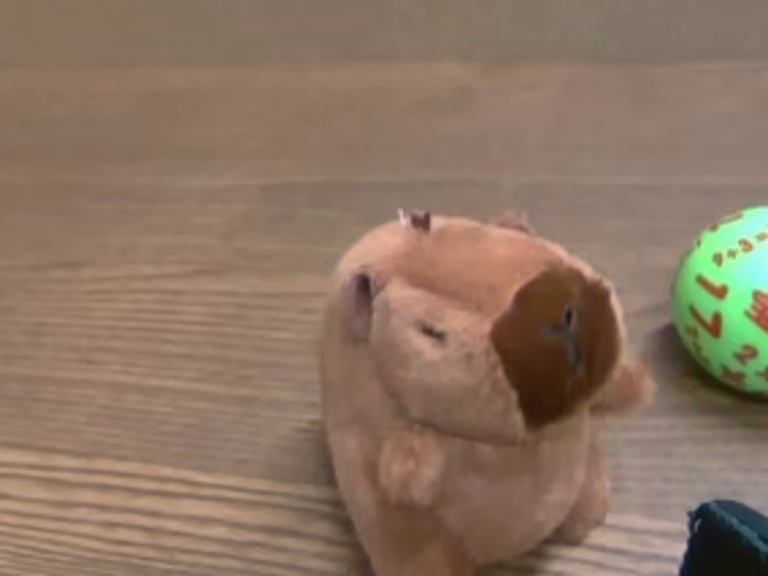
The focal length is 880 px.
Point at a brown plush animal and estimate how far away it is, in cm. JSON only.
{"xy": [471, 331], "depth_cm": 21.2}
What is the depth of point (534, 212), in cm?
43.2
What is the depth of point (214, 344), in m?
0.37
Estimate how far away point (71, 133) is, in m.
0.57
